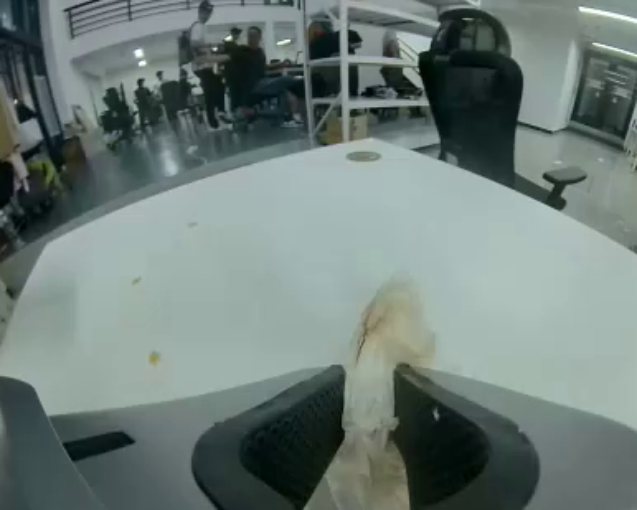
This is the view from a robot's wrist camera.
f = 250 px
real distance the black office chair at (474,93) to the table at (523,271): 69.5 cm
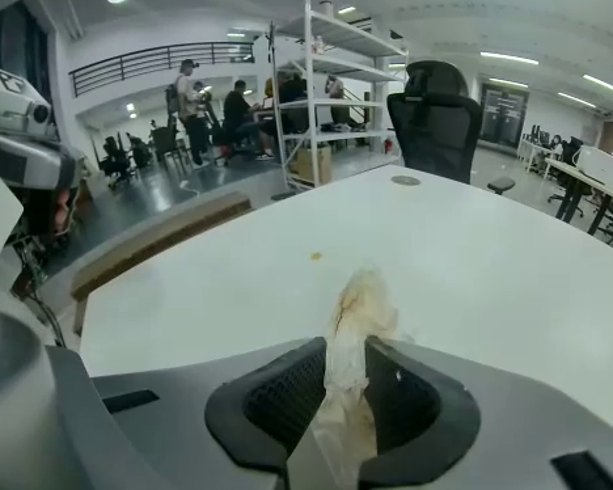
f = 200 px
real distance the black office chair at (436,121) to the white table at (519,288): 76.8 cm
